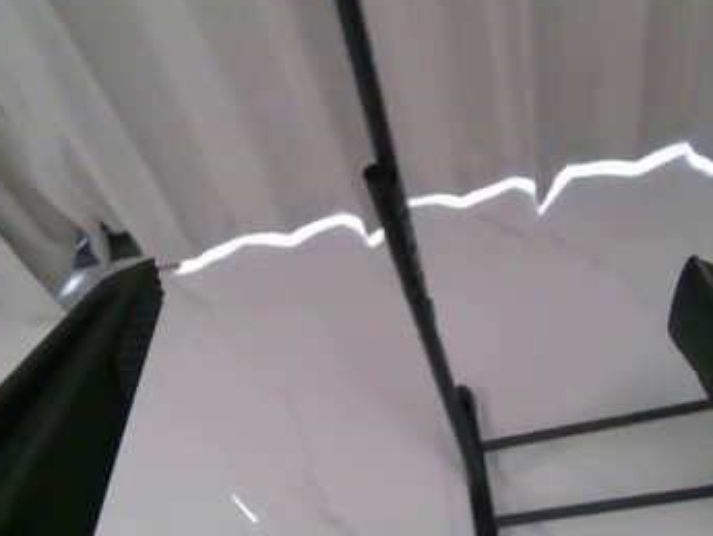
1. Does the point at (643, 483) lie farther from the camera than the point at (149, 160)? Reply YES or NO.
NO
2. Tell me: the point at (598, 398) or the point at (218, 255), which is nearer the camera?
the point at (598, 398)
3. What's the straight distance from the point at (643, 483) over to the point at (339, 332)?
2.2 ft
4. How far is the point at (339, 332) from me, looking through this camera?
4.8 ft
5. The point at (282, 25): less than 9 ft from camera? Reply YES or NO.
YES
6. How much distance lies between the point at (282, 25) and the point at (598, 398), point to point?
3.0 ft
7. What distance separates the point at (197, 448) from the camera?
4.5 ft
